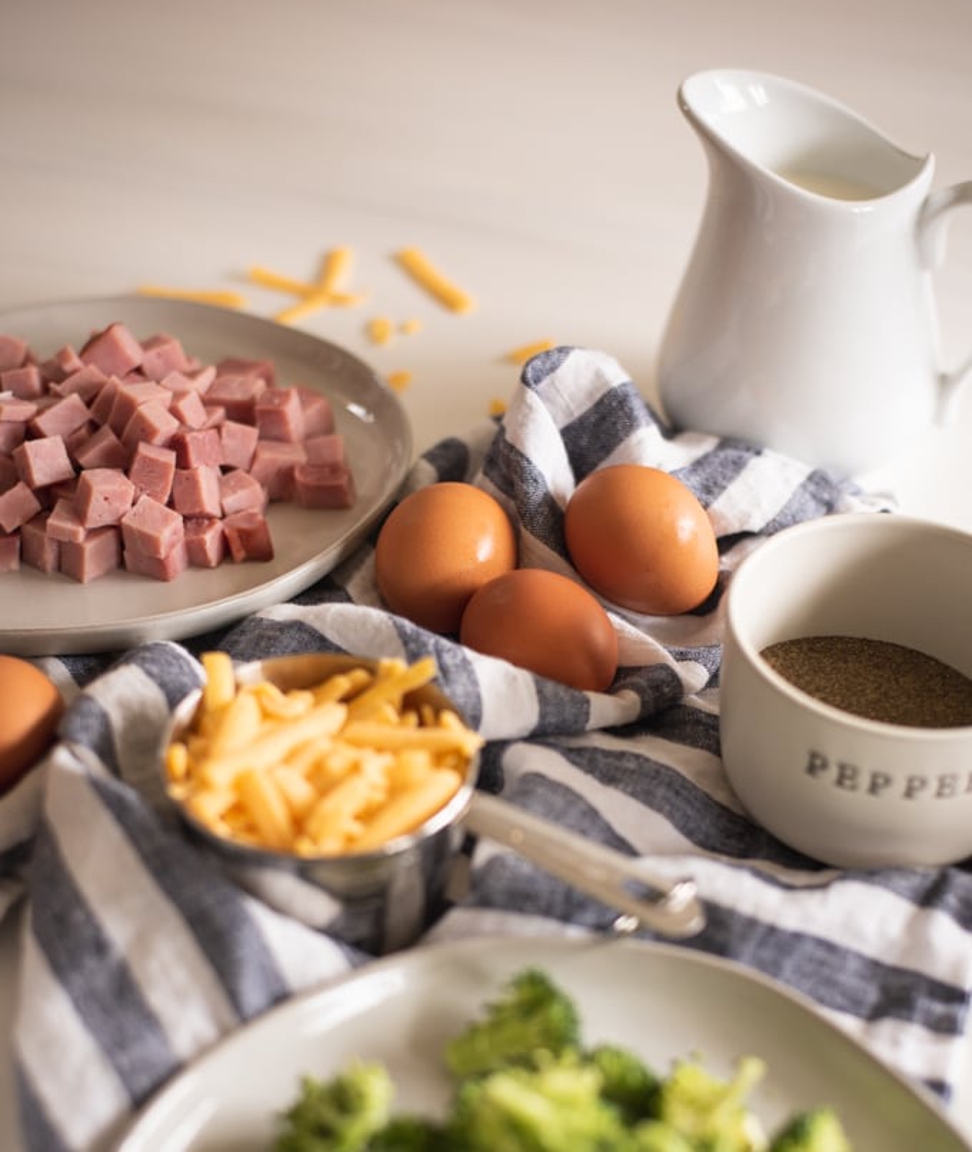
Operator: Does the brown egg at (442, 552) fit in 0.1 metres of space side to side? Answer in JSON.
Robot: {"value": true}
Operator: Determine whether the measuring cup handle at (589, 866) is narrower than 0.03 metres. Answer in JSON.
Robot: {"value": true}
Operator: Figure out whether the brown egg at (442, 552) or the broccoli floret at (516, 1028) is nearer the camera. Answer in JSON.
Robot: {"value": "broccoli floret"}
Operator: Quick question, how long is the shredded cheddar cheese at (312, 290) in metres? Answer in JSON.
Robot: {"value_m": 0.046}
